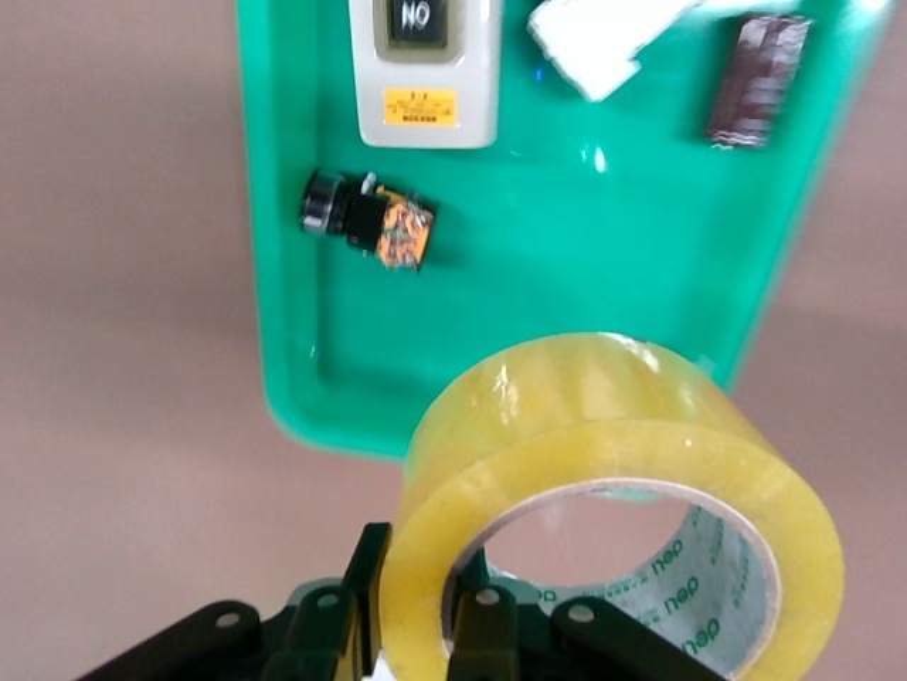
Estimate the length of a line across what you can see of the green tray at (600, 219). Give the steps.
Actual size ≈ 26.7 cm
Edges: (252, 228), (792, 228)
Size in pixels = 792 − 252 = 540 px
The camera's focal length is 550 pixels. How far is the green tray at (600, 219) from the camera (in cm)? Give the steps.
Depth = focal length × actual size ÷ size in pixels = 550 × 26.7 ÷ 540 = 27.2 cm
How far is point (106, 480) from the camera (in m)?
0.436
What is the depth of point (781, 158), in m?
0.247
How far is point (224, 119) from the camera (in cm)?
29.0
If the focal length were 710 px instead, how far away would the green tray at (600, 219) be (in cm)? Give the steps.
Depth = focal length × actual size ÷ size in pixels = 710 × 26.7 ÷ 540 = 35.1 cm
